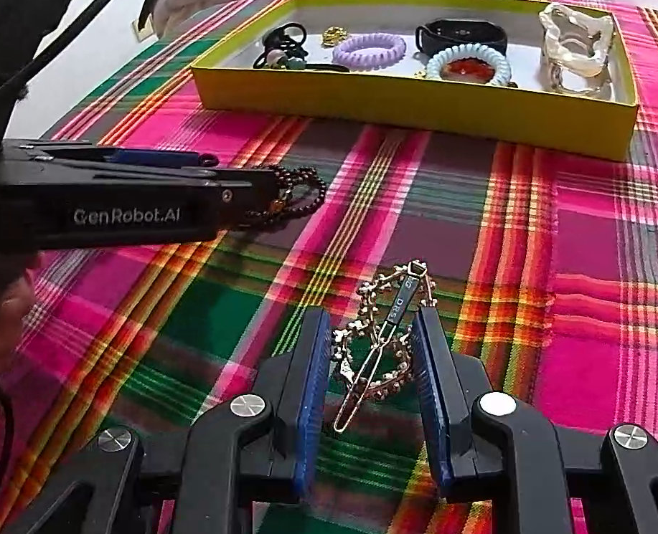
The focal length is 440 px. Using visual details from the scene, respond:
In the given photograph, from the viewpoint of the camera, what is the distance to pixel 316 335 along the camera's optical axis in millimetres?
104

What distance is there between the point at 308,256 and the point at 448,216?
0.206ft

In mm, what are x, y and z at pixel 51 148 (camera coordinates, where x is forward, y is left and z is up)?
(163, 125, 48)

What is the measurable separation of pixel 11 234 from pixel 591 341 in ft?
0.60

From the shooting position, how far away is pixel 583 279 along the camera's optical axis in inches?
5.95

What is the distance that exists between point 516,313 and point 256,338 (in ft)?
0.32

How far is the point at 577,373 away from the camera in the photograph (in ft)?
0.42

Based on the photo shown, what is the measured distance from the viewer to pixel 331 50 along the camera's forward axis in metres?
0.32

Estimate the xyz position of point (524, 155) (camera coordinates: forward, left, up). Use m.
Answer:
(0.202, -0.098, 0.055)

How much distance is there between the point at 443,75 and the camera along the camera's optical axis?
26.0 cm

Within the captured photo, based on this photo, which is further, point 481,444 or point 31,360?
point 31,360

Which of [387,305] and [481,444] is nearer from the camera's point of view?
[481,444]

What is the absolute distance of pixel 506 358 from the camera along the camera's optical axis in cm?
14.0

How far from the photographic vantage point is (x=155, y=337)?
0.17 meters

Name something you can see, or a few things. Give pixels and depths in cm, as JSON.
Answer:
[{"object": "gold hair clip", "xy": [381, 342], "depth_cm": 12.7}]

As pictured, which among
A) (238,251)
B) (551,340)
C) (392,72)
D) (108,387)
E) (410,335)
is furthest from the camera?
(392,72)

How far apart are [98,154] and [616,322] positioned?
0.23 meters

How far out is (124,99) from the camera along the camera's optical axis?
345 millimetres
